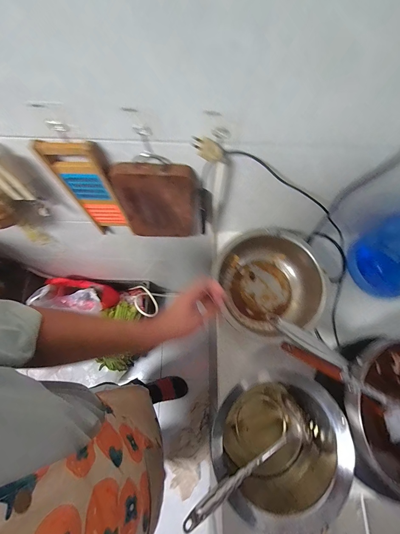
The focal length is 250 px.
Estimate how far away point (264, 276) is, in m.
0.625
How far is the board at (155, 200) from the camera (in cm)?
61.9
